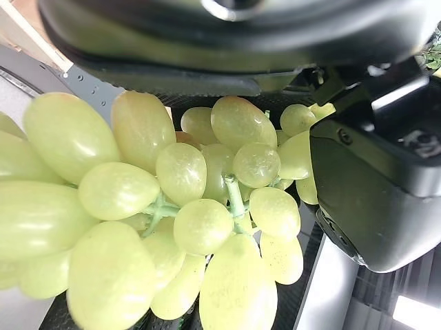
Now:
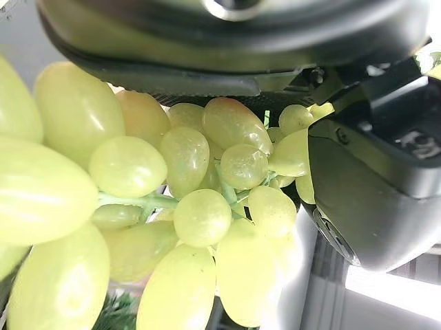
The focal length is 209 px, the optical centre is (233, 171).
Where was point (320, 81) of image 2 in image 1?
on the gripper
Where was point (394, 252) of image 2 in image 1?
on the gripper
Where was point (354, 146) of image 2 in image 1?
on the gripper
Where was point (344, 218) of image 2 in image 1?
on the gripper
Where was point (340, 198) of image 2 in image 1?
on the gripper
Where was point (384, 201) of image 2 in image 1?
on the gripper
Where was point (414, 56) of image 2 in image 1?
on the gripper
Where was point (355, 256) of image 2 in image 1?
on the gripper
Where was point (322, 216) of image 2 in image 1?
on the gripper
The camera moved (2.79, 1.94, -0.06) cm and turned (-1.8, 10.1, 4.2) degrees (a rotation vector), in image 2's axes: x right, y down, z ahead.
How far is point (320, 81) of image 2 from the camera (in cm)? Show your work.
Same point in image 1: it moves with the camera, so can't triangulate
Estimated depth ≈ 6.1 cm
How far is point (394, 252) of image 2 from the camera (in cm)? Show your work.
Same point in image 1: it moves with the camera, so can't triangulate
Estimated depth ≈ 7.1 cm
